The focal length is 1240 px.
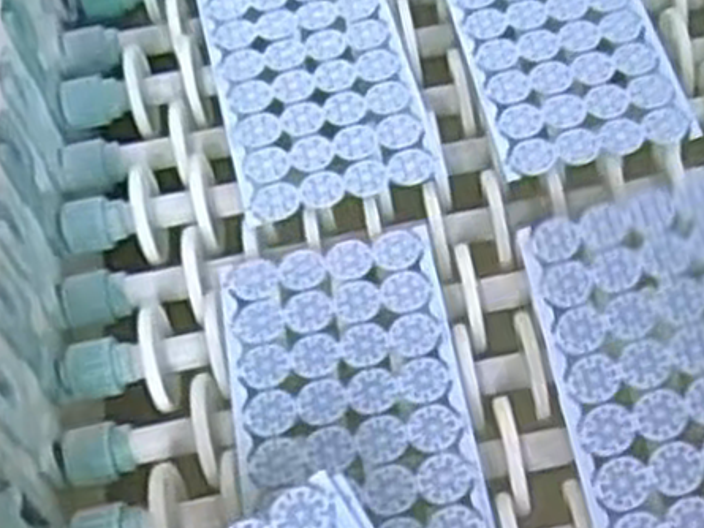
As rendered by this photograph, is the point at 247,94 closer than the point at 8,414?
No

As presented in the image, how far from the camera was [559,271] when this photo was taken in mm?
441

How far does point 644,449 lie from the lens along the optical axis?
396 millimetres

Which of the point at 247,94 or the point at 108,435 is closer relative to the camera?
the point at 108,435

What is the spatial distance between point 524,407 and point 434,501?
0.058 meters

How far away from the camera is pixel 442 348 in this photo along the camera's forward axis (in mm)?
440

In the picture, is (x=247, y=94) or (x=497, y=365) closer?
(x=497, y=365)

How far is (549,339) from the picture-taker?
0.429m

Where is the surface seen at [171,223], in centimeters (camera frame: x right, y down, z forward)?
(-7.3, -1.6, 52.1)

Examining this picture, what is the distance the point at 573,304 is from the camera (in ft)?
1.416

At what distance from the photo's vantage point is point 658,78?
1.641 feet

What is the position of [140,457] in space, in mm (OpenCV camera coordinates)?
(-76, 70, 460)

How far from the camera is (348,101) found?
20.38 inches

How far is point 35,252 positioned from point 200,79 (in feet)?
0.361

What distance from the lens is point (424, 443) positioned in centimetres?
41.9

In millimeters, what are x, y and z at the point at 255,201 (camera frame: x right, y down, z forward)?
(-37, -24, 493)

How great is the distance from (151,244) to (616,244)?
19.0 centimetres

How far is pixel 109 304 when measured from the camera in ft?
1.646

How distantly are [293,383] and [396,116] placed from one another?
128 millimetres

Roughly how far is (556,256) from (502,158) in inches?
2.42

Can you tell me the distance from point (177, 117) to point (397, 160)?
101 millimetres
